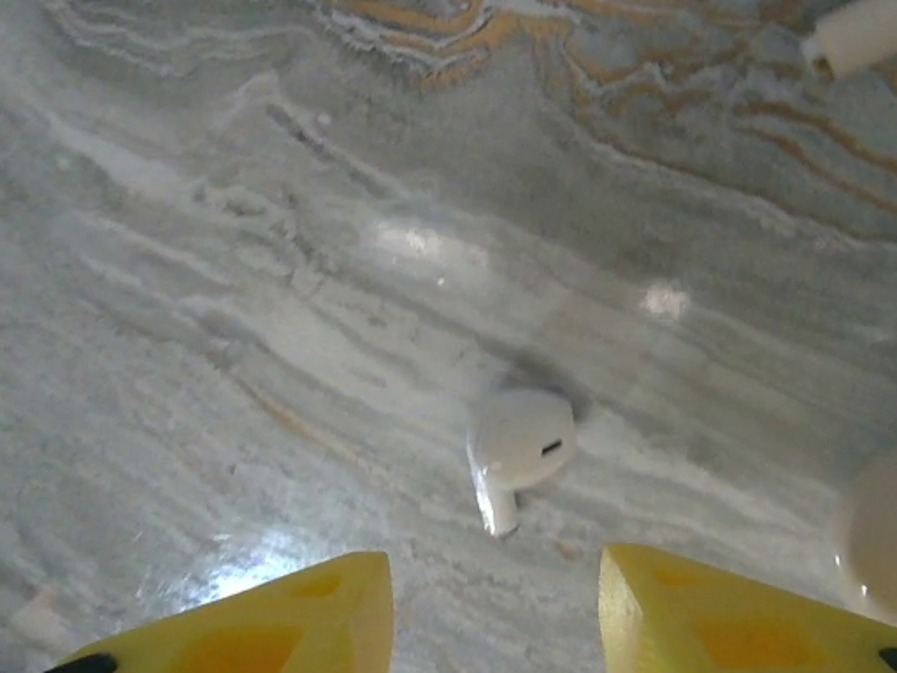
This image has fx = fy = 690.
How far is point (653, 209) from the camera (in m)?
0.09
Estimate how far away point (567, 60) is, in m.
0.08
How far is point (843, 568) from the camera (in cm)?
8.7
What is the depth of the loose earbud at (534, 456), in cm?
10.3
